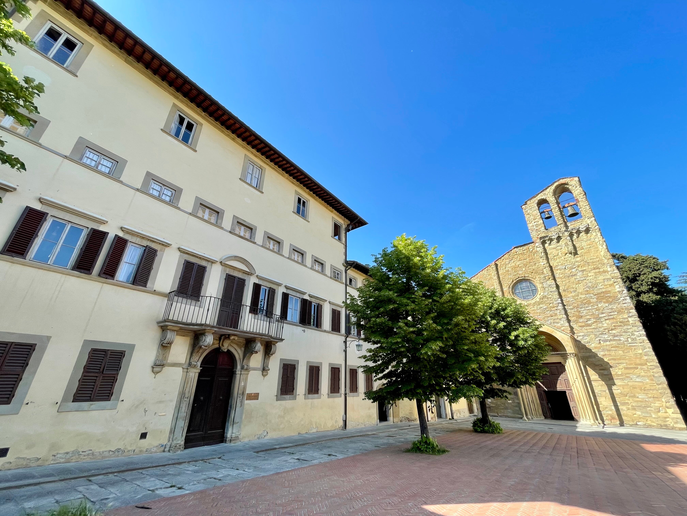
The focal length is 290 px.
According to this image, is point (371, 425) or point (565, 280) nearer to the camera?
point (371, 425)

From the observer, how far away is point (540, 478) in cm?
732

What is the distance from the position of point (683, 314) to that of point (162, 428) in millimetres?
35333

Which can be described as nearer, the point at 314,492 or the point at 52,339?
the point at 314,492

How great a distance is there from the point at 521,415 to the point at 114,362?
28.7m

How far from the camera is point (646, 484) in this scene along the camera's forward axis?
6871 mm

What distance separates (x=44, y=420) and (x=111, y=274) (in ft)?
13.0

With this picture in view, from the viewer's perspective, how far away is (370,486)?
6461 millimetres

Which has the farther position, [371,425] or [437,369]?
[371,425]

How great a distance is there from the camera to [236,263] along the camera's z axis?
500 inches

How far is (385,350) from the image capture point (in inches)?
421

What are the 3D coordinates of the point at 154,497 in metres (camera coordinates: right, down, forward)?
(-3.61, 4.57, 5.45)

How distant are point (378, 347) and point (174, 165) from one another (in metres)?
11.1

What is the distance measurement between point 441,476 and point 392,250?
7733mm

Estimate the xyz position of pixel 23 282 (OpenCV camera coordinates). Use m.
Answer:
(-8.32, 0.64, 7.42)

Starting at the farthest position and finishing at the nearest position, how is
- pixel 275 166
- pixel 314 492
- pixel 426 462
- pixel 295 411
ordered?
pixel 275 166, pixel 295 411, pixel 426 462, pixel 314 492

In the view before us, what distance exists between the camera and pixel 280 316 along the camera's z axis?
13891 mm

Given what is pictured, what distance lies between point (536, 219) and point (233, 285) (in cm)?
2965

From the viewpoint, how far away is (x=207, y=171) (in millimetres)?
12961

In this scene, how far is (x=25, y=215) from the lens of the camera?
25.5ft

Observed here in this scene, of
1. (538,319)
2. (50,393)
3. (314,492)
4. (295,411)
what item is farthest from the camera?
(538,319)

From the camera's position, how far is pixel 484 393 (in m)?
15.6

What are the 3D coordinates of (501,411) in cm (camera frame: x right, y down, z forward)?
(1400, 1364, 2534)
